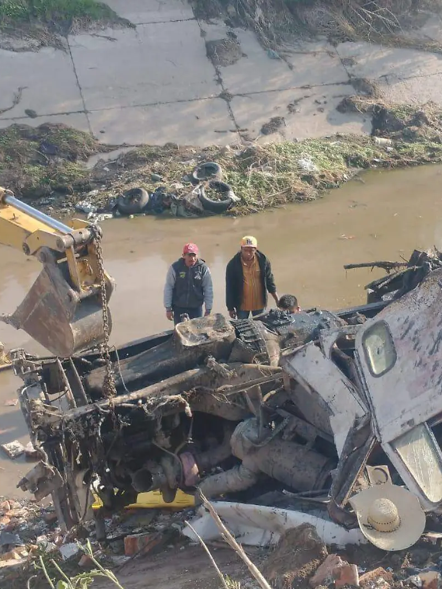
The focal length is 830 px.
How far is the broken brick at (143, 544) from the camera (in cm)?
607.8
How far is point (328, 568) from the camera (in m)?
4.715
